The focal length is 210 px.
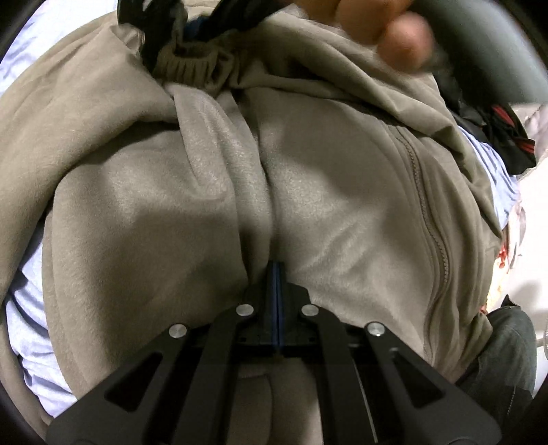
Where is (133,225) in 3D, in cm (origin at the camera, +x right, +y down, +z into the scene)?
(-5.7, 0.1, 7.2)

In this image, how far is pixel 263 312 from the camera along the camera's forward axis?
77 millimetres

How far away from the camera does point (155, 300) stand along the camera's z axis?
74 mm

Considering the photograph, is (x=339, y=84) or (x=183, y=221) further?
(x=339, y=84)

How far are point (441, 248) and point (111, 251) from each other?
0.685 feet

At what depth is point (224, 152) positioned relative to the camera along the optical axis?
112 mm

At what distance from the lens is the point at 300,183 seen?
0.12 m

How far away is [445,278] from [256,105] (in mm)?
199

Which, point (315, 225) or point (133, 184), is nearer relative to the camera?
point (133, 184)

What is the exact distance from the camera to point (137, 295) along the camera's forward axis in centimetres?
6.9

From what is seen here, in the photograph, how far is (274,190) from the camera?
4.72 inches

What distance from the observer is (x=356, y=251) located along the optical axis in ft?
0.37

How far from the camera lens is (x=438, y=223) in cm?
13.4

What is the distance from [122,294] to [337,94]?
0.671 ft

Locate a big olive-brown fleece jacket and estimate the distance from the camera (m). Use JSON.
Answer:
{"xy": [343, 191], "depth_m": 0.125}

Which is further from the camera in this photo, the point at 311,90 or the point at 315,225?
the point at 311,90

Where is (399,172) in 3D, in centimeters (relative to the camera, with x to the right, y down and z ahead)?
(9.8, -3.9, 14.0)

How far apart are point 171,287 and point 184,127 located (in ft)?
0.28
